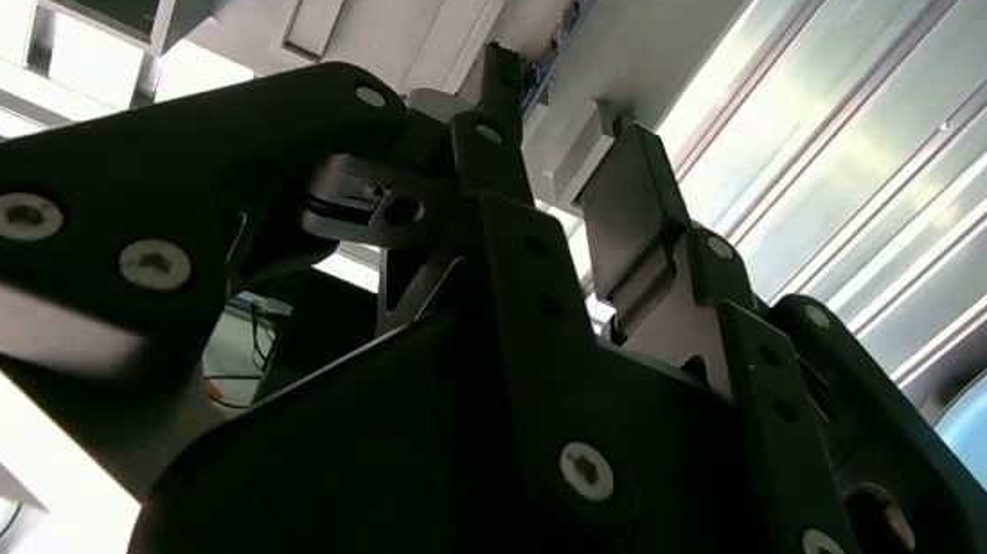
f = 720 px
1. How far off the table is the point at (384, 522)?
203 mm.
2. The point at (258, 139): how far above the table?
158 mm.
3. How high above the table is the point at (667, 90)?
0 mm.
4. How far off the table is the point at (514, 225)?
162 mm.
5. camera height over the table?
237 mm.
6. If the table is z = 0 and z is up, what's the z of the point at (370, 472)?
198 mm.
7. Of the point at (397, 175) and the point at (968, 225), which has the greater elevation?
The point at (397, 175).
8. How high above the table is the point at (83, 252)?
186 mm.
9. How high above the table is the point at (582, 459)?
195 mm.
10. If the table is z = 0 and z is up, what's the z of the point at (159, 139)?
165 mm.
